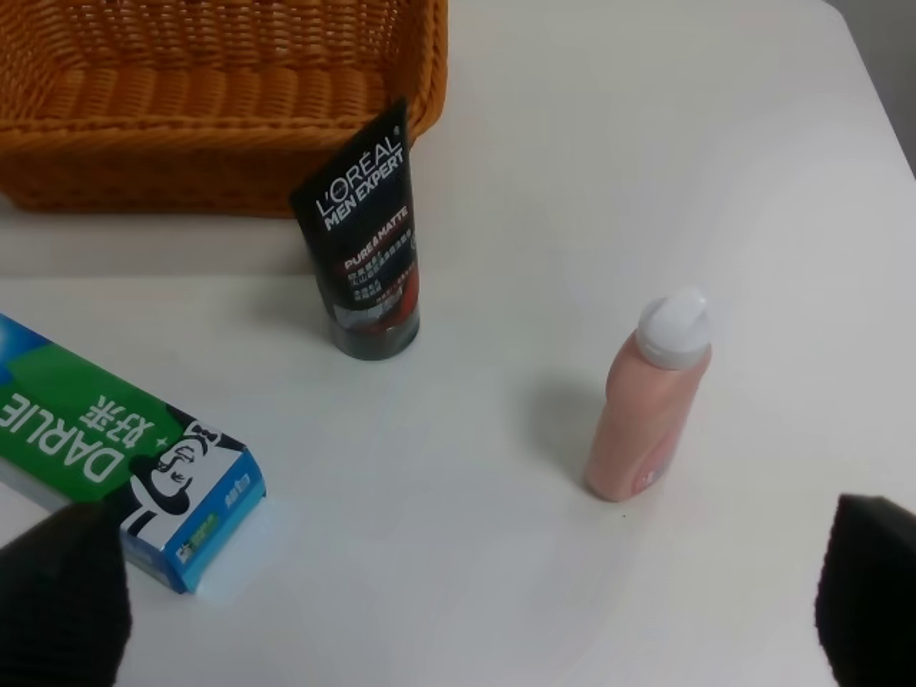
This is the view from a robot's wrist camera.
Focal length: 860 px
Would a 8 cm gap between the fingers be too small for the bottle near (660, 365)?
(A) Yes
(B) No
B
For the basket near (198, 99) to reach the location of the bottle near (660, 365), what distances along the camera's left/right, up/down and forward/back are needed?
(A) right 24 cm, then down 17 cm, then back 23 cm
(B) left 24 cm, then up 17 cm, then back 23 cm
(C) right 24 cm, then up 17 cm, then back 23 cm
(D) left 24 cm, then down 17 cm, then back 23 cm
A
